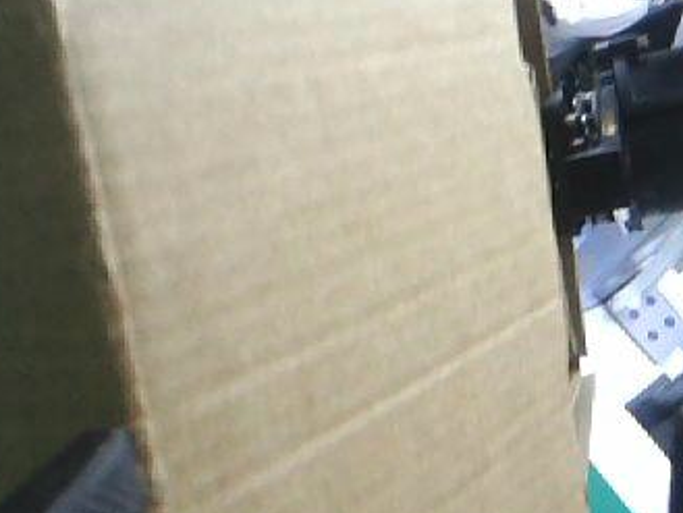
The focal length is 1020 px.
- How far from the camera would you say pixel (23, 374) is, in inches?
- about 4.9 inches
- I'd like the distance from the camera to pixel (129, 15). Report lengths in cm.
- about 11.8 centimetres
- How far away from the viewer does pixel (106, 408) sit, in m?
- about 0.118 metres
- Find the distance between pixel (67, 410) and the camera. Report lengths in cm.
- about 12.2 centimetres
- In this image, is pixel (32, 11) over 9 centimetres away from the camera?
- yep
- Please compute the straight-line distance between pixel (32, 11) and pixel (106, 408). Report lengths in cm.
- about 4.4 centimetres
